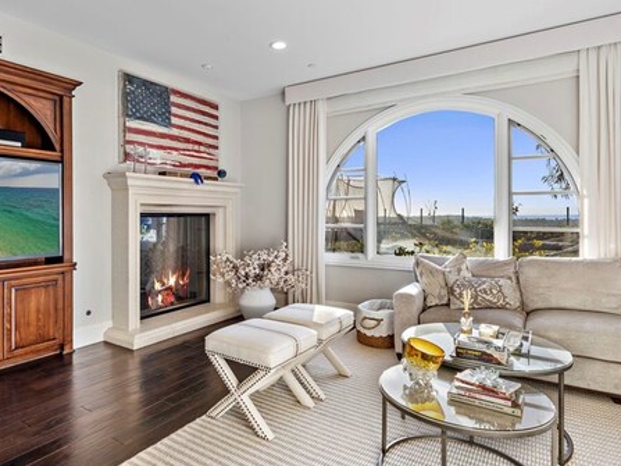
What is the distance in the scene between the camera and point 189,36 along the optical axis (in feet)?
11.9

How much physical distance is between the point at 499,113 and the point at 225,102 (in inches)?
130

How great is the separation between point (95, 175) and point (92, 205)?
291 mm

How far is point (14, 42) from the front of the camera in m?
3.17

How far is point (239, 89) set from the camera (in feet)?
17.2

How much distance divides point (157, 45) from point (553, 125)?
12.6ft

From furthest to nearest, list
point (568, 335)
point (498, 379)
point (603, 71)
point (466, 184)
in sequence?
1. point (466, 184)
2. point (603, 71)
3. point (568, 335)
4. point (498, 379)

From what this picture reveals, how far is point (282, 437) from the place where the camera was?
240 cm

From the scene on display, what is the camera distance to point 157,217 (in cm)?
458

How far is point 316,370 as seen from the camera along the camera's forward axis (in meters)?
3.44

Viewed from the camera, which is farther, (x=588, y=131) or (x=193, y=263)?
(x=193, y=263)

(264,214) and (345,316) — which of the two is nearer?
(345,316)

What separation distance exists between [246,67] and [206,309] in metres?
2.86

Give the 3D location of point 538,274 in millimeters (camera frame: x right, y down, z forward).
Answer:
(1904, 344, 3739)

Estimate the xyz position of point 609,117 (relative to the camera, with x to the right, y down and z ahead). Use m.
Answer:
(2.56, -1.01, 3.84)

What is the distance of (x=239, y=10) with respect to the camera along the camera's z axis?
3.20 meters

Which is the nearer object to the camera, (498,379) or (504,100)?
(498,379)

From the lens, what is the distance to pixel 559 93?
4088mm

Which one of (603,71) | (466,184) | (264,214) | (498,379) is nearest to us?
(498,379)

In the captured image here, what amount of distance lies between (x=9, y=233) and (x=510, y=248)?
4628 mm

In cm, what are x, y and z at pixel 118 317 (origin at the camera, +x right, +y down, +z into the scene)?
(-194, 85, 402)

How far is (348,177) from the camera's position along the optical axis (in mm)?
5227

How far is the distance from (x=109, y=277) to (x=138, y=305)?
0.42 metres
